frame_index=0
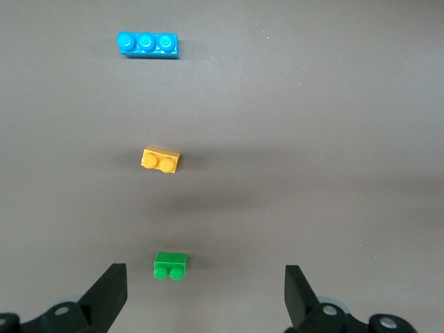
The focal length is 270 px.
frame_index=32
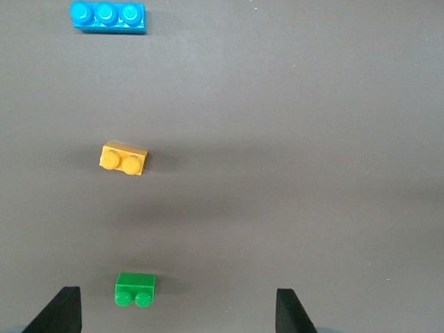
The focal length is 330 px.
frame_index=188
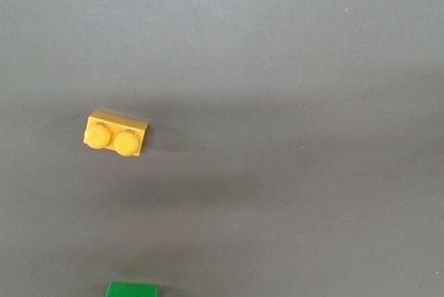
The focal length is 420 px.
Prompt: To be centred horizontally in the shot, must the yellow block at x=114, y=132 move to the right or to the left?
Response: Right.

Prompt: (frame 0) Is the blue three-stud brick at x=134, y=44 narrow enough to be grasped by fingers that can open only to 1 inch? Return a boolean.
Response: False

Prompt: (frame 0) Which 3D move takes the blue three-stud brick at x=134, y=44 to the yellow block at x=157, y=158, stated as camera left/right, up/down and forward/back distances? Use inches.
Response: Right: 1.1 inches, down: 7.3 inches, forward: 1.8 inches.

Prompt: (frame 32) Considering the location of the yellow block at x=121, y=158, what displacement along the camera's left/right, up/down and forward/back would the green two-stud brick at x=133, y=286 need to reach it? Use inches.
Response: Left: 0.2 inches, up: 8.2 inches, back: 2.2 inches.

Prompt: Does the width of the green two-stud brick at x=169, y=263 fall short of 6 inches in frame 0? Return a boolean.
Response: True

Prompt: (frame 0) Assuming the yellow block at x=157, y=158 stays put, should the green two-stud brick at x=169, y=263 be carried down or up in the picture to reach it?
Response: Up.

